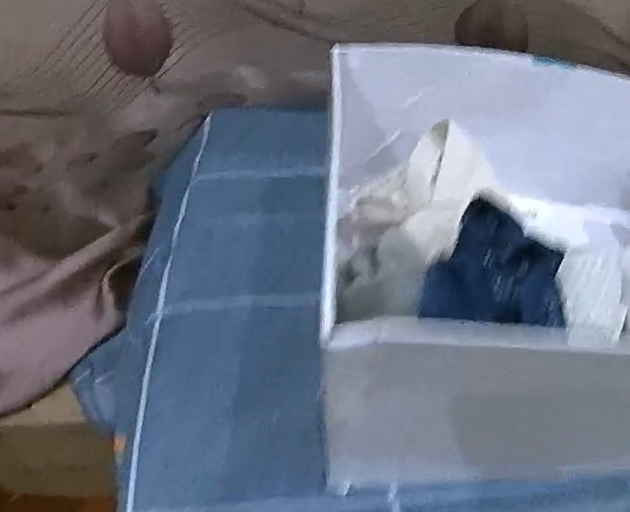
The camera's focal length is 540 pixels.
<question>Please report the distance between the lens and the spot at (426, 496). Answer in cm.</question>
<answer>approximately 21.5 centimeters</answer>
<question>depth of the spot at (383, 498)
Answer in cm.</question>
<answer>approximately 21.7 centimeters</answer>
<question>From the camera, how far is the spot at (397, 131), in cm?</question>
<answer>approximately 34.4 centimeters</answer>
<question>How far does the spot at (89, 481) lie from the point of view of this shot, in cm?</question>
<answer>approximately 60.5 centimeters</answer>
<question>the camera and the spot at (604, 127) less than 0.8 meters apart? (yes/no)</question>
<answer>yes</answer>
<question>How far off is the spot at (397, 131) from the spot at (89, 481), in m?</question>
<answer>approximately 0.566 meters</answer>
